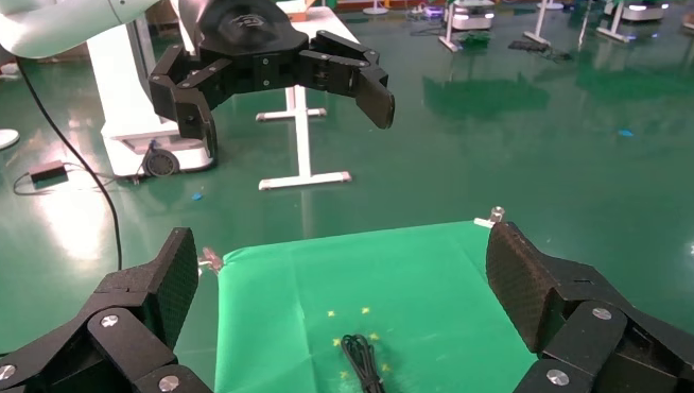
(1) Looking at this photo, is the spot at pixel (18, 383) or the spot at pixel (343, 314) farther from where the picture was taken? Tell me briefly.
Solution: My answer is the spot at pixel (343, 314).
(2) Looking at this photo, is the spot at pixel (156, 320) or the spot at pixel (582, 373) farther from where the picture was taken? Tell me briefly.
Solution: My answer is the spot at pixel (156, 320).
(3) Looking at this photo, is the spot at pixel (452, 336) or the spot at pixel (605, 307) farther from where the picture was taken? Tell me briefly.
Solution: My answer is the spot at pixel (452, 336).
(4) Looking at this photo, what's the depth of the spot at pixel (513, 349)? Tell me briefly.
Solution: Roughly 73.9 cm.
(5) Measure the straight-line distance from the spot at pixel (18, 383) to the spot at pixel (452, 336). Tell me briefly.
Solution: Close to 74.7 cm.
